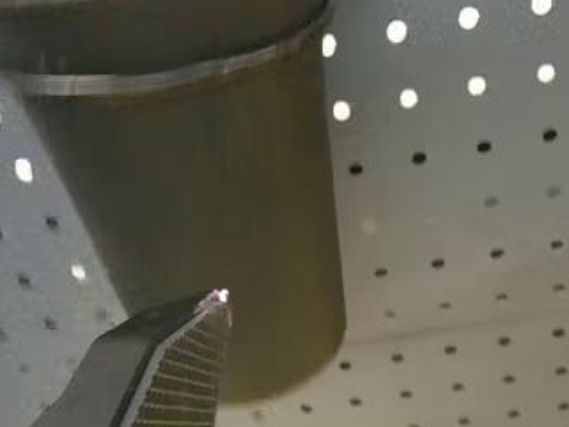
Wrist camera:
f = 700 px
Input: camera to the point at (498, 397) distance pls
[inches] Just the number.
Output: 12.7
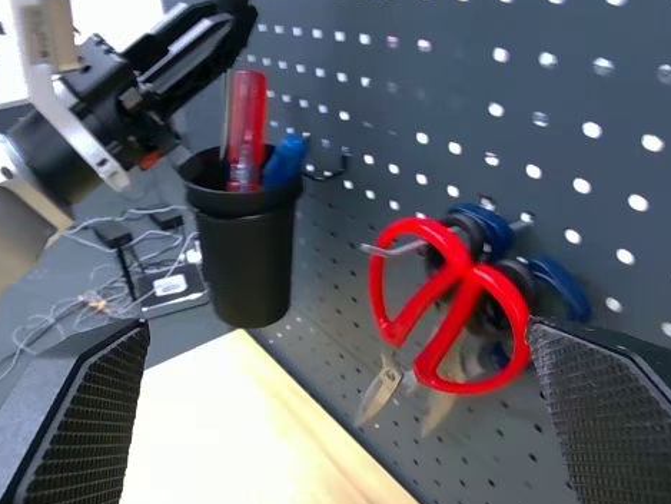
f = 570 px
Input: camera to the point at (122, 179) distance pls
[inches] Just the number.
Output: 11.1
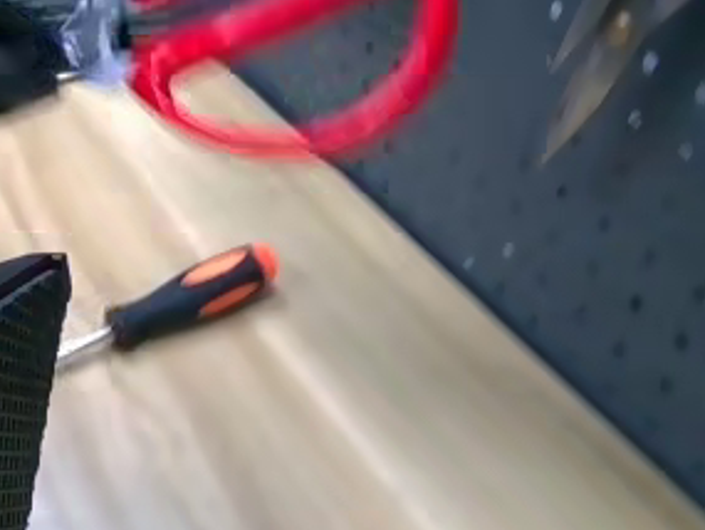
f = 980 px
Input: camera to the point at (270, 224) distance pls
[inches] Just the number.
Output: 20.6
